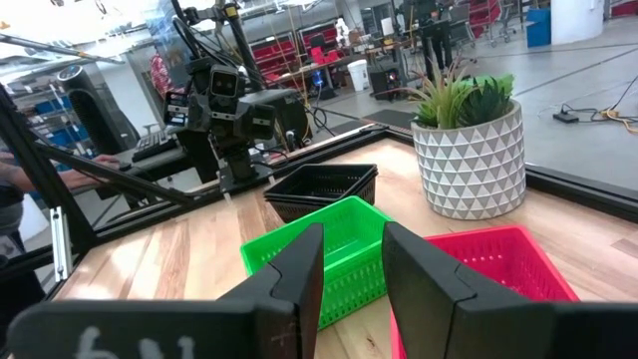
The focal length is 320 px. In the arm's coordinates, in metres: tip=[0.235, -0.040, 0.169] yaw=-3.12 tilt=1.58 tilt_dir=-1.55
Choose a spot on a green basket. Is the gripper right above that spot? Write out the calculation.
Green basket: pixel (353, 220)
Spot straight below the gripper: below the image
Gap right in the image ≈ -0.011 m
Gap up in the image ≈ 0.283 m
Image right, in the arm's axes = (cos(yaw), sin(yaw)) = (cos(-3.12), sin(-3.12)) = (-1.000, -0.022)
Image up, in the arm's axes = (-sin(yaw), cos(yaw)) = (0.022, -1.000)
Move = gap right × image right + gap up × image up = -0.011 × (-1.000, -0.022) + 0.283 × (0.022, -1.000) = (0.017, -0.283) m
Target = tip + move = (0.235, -0.040) + (0.017, -0.283) = (0.252, -0.323) m
Length of the move = √(0.017² + (-0.283)²) = 0.284 m
Lined up (within 0.02 m)? 0.284 ≥ 0.02, so no
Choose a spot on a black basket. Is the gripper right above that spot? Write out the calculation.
Black basket: pixel (293, 205)
Spot straight below the gripper: below the image
Gap right in the image ≈ -0.103 m
Gap up in the image ≈ 0.385 m
Image right, in the arm's axes = (cos(yaw), sin(yaw)) = (cos(-3.12), sin(-3.12)) = (-1.000, -0.022)
Image up, in the arm's axes = (-sin(yaw), cos(yaw)) = (0.022, -1.000)
Move = gap right × image right + gap up × image up = -0.103 × (-1.000, -0.022) + 0.385 × (0.022, -1.000) = (0.111, -0.383) m
Target = tip + move = (0.235, -0.040) + (0.111, -0.383) = (0.346, -0.423) m
Length of the move = √(0.111² + (-0.383)²) = 0.399 m
Lined up (within 0.02 m)? 0.399 ≥ 0.02, so no
